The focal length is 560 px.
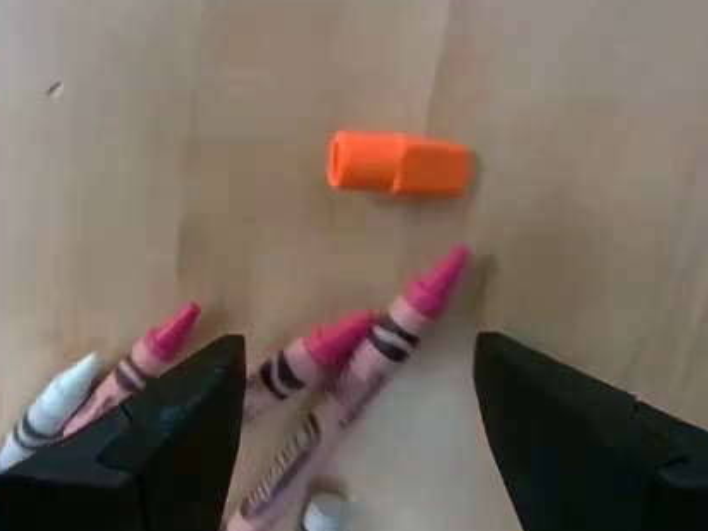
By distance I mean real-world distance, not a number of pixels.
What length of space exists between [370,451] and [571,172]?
67mm

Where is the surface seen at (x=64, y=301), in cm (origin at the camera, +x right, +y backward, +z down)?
(-6.1, -11.3, 0.8)

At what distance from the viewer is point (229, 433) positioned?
0.09m

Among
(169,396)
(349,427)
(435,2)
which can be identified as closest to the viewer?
(169,396)

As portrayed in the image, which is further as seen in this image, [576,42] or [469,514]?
[469,514]

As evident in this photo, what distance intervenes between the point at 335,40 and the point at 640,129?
55 mm

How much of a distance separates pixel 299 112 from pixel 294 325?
41mm

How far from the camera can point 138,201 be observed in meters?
0.11

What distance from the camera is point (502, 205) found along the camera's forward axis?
4.06 inches

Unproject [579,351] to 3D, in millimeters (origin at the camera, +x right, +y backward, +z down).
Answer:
(43, -109, 16)

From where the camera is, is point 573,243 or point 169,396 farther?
point 573,243

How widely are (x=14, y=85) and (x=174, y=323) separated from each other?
56 millimetres

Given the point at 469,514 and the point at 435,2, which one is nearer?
the point at 435,2

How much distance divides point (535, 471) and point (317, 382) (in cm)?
4.5

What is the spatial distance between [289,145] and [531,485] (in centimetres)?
7.0

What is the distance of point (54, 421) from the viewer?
0.12 meters

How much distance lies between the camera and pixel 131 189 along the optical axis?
0.11 meters

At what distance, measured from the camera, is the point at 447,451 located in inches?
4.55

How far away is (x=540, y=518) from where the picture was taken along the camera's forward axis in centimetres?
8.6

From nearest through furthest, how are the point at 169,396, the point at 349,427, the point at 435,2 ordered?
the point at 169,396 → the point at 435,2 → the point at 349,427

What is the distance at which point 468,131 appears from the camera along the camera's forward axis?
0.10 metres

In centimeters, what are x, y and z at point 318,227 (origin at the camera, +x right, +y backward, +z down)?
(-0.7, -10.6, -0.7)

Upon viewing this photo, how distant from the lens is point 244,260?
109mm
